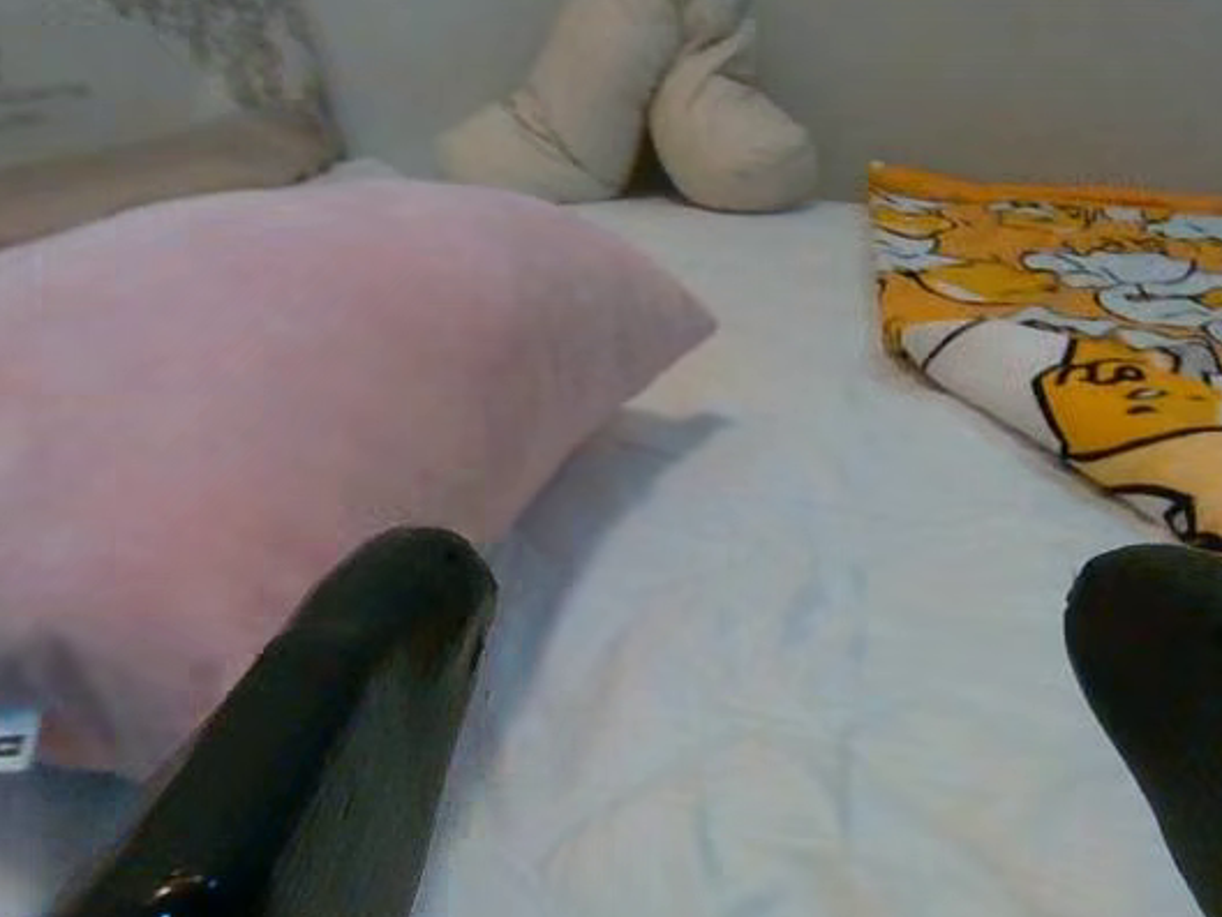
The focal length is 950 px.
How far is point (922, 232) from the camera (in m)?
1.058
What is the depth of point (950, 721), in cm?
35.3
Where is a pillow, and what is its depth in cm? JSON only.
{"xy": [232, 384], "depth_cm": 28.1}
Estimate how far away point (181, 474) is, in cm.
24.9
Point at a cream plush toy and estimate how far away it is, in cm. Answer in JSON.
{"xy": [647, 49], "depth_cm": 115.3}
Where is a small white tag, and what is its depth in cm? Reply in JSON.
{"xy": [5, 726], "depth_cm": 22.9}
